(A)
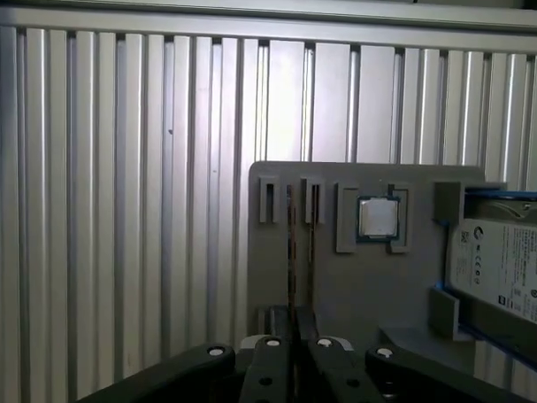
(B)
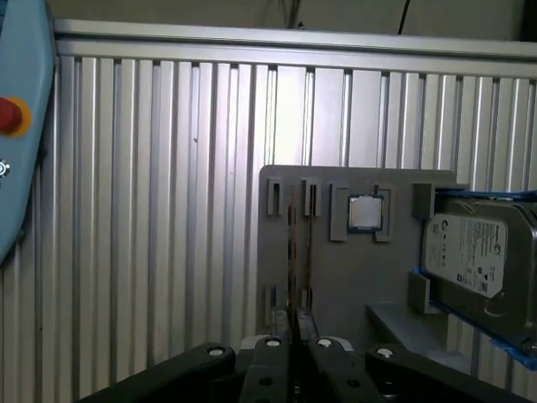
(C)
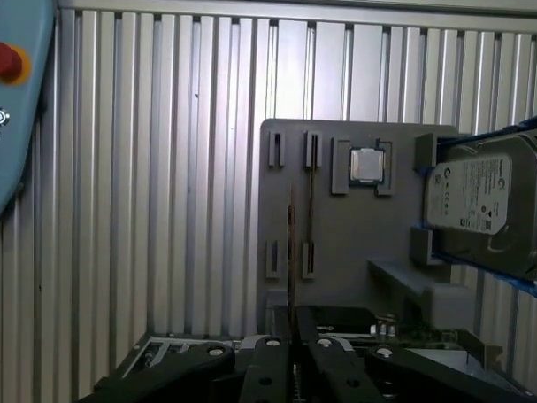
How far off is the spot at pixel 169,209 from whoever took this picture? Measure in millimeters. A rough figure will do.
around 362 mm

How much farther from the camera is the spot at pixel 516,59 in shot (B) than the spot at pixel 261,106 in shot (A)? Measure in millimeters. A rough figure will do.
74 mm

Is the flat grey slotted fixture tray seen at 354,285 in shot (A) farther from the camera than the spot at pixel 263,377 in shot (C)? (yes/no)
yes

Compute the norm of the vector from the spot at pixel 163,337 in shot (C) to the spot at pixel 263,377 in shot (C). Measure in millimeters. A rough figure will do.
around 306 mm

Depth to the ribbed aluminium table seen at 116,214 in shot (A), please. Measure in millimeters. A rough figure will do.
around 293 mm

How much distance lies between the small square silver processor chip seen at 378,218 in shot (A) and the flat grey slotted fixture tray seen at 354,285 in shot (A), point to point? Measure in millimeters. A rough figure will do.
around 62 mm

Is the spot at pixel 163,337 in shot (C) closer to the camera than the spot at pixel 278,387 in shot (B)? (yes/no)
no

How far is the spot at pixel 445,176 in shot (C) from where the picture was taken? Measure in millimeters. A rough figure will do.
around 321 mm

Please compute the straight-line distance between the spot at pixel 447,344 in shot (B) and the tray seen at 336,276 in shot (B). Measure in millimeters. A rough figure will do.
around 151 mm

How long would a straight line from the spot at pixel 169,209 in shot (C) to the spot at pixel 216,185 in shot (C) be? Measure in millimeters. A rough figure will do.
around 54 mm

